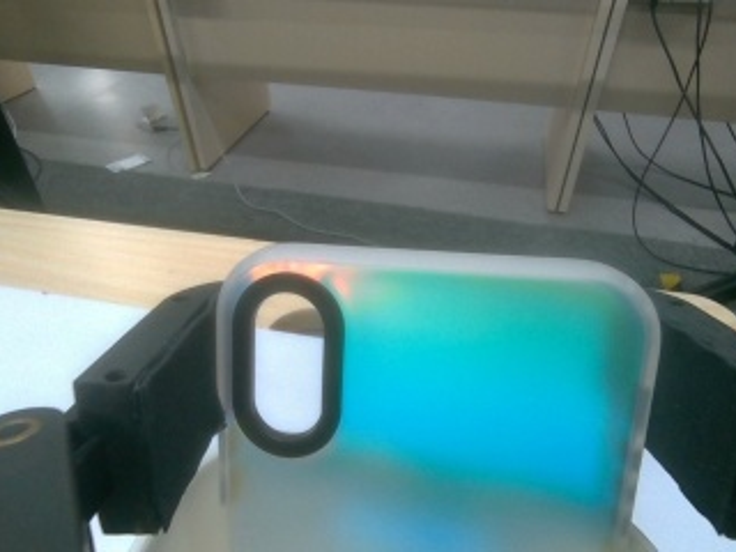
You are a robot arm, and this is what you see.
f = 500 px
Question: Need depth of the phone case at (438, 403) from the camera. Tell me briefly.
Answer: The distance from the camera to the phone case at (438, 403) is 0.08 m.

Question: If I drew a straight line from pixel (507, 486) to the phone case at (438, 403), how long would it be? Tell me briefly.
Answer: Taking depth into account, pixel (507, 486) and the phone case at (438, 403) are 0.02 m apart.

Question: I want to know how far pixel (463, 63) is from the camera. Tell me briefly.
Answer: Looking through the camera, pixel (463, 63) is about 1.34 m away.

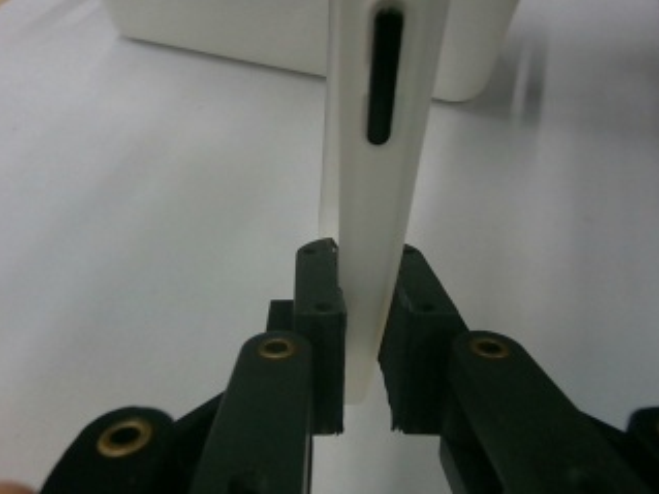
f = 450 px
Question: Need depth of the flat white bar at (379, 193) from the camera. Tell me briefly.
Answer: The distance from the camera to the flat white bar at (379, 193) is 0.07 m.

Question: If I drew a straight line from pixel (271, 383) to the flat white bar at (379, 193), how long would it be? Tell me briefly.
Answer: Taking depth into account, pixel (271, 383) and the flat white bar at (379, 193) are 0.03 m apart.

Question: I want to know how far pixel (257, 96) is from the camera. Tell me briefly.
Answer: Looking through the camera, pixel (257, 96) is about 0.29 m away.

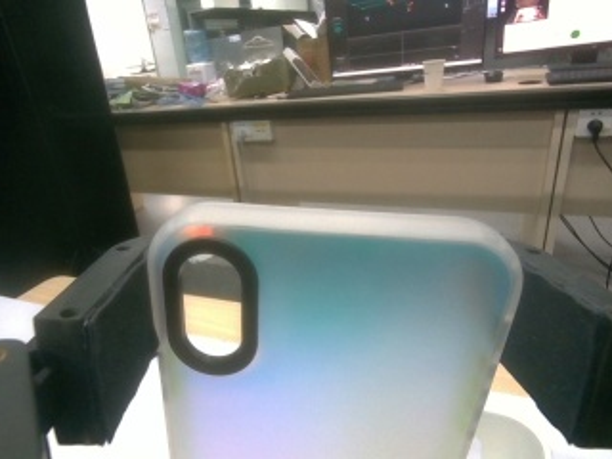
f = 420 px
Question: Need depth of the frosted phone case at (337, 335) from the camera. Tell me briefly.
Answer: The distance from the camera to the frosted phone case at (337, 335) is 0.08 m.

Question: If I drew a straight line from pixel (41, 129) to the frosted phone case at (337, 335), how long would it be? Tell me briefly.
Answer: Taking depth into account, pixel (41, 129) and the frosted phone case at (337, 335) are 1.57 m apart.

Question: I want to know how far pixel (320, 299) is from the camera. Tell me briefly.
Answer: Looking through the camera, pixel (320, 299) is about 0.08 m away.

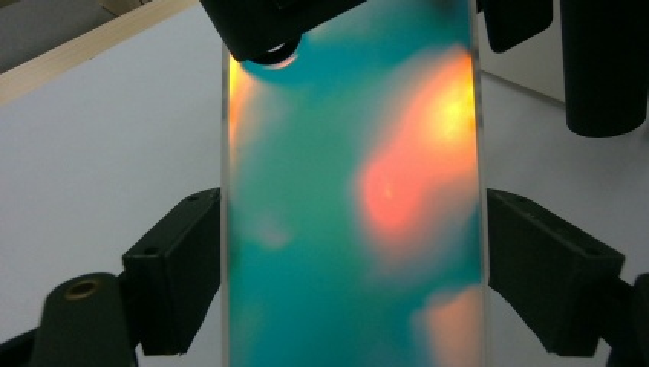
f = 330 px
Question: Need depth of pixel (100, 23) from the camera. Tell me briefly.
Answer: The distance from the camera to pixel (100, 23) is 1.65 m.

Question: If I drew a straight line from pixel (556, 139) to the phone at (352, 213), how long would it be? Tell me briefly.
Answer: Taking depth into account, pixel (556, 139) and the phone at (352, 213) are 0.21 m apart.

Question: I want to know how far pixel (228, 228) is from the camera. Tell me briefly.
Answer: Looking through the camera, pixel (228, 228) is about 0.08 m away.

